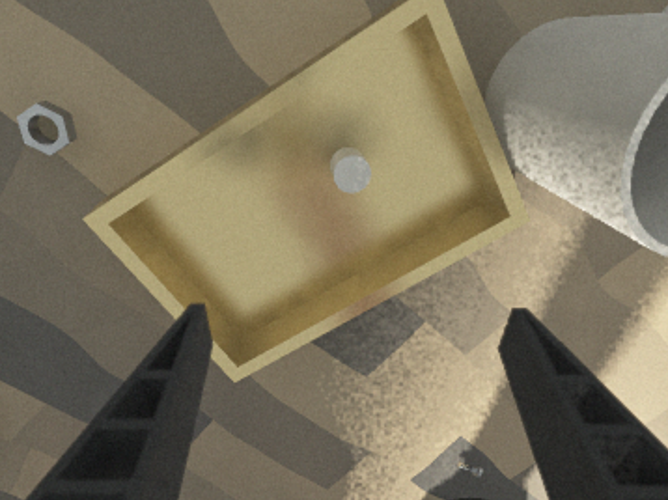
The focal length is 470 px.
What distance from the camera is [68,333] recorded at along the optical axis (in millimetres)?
263

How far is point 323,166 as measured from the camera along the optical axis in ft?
0.778

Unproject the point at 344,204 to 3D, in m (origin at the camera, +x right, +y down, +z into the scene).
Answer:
(0.005, -0.023, 0.246)

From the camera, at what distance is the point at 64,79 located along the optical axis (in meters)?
0.212

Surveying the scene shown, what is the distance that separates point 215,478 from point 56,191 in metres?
0.219

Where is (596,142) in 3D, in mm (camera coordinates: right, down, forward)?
(82, -33, 152)

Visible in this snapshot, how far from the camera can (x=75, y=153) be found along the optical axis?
0.225 meters

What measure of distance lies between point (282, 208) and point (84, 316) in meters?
0.130

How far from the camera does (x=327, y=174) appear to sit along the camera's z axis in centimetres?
23.9

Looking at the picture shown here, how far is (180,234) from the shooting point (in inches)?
9.58

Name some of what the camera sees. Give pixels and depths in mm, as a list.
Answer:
- cap (349,170): 221 mm
- tray (286,204): 243 mm
- nut (38,137): 215 mm

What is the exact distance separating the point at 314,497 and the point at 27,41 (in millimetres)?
329

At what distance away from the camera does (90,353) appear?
0.270m

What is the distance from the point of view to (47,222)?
237mm
